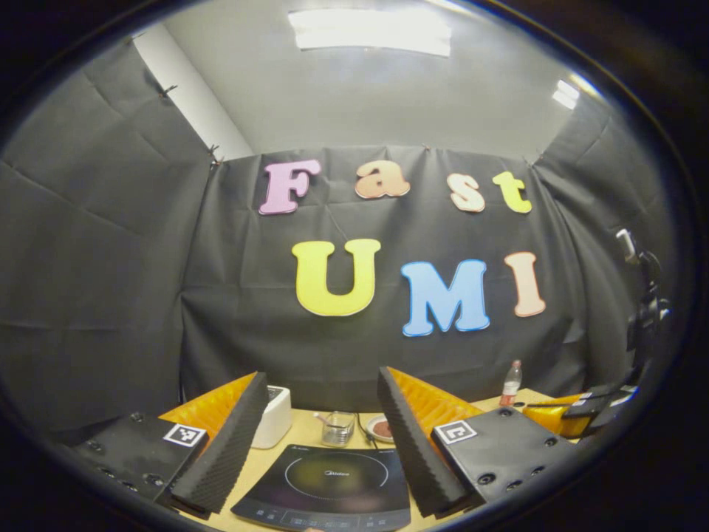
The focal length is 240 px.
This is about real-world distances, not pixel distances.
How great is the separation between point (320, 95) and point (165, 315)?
7.651ft

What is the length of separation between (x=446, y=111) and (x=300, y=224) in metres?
2.104

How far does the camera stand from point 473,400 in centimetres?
73.5

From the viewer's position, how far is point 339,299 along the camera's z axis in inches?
35.90

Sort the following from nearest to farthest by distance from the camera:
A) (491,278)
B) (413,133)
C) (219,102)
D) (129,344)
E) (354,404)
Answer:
(129,344) → (354,404) → (491,278) → (219,102) → (413,133)

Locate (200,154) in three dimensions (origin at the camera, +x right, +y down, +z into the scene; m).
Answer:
(-0.834, -0.728, 0.982)

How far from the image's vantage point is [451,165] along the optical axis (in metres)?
1.119

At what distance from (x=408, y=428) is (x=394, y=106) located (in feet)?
8.377

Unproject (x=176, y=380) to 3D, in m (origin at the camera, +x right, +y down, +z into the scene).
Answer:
(-0.733, 0.563, 0.678)

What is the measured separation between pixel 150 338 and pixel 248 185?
0.973 metres

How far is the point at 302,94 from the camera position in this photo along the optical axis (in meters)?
1.626

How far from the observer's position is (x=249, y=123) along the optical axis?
6.273 feet

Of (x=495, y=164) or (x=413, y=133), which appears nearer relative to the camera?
(x=495, y=164)

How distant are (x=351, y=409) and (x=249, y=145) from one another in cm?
297.0

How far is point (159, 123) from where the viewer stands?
587mm

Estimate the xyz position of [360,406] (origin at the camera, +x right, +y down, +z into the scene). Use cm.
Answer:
(4.5, 62.3, 77.7)

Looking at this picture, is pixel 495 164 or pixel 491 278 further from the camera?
pixel 495 164

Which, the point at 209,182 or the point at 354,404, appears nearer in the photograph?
the point at 354,404

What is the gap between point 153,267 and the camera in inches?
26.86

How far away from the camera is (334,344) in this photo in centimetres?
85.5

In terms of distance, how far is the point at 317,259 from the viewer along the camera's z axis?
3.149 feet

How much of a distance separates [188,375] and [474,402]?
1261mm

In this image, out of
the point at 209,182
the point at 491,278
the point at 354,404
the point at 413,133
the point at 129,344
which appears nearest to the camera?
the point at 129,344
